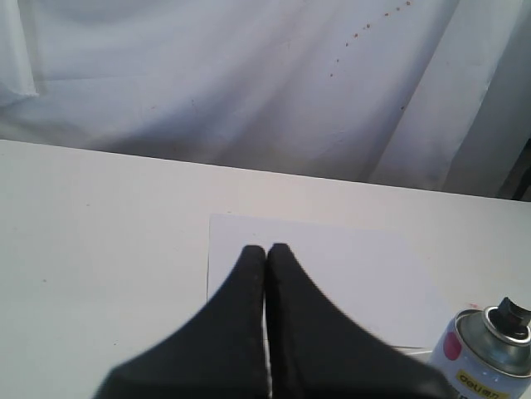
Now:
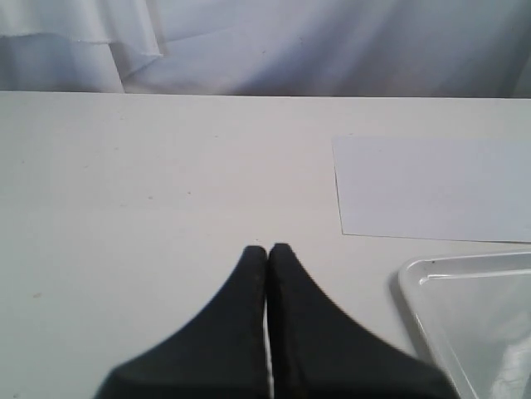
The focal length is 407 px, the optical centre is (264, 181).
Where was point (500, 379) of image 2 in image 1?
out of view
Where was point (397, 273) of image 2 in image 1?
hidden
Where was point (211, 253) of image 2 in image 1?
[61, 360]
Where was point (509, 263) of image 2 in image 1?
hidden
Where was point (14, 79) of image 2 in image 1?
out of view
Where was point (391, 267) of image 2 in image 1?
hidden
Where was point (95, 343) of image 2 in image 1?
out of view
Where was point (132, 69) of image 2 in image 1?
[0, 103]
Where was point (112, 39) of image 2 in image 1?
out of view
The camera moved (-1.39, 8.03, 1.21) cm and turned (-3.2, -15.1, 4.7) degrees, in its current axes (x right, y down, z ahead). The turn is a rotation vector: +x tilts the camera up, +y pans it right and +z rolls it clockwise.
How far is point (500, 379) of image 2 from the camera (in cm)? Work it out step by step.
In image 1: out of view, so can't triangulate
Depth by eye: about 29.3 cm
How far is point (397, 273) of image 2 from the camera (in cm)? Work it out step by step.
In image 1: hidden, so can't triangulate
Depth by eye: about 38.1 cm
